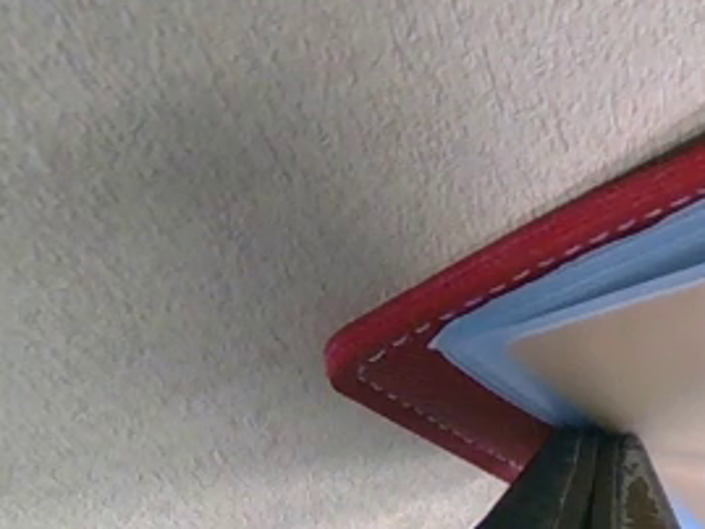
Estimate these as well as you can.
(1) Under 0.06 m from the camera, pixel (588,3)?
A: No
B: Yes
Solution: A: No
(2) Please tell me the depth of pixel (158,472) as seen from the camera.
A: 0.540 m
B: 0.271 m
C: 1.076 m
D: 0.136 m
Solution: D: 0.136 m
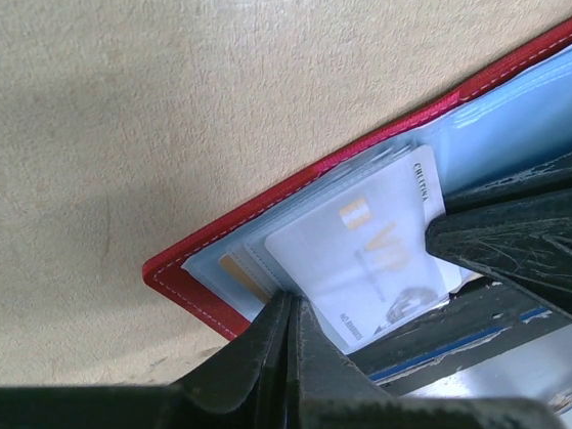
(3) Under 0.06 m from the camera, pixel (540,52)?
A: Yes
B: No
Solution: B: No
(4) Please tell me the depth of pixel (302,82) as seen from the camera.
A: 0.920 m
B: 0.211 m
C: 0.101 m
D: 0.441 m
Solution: C: 0.101 m
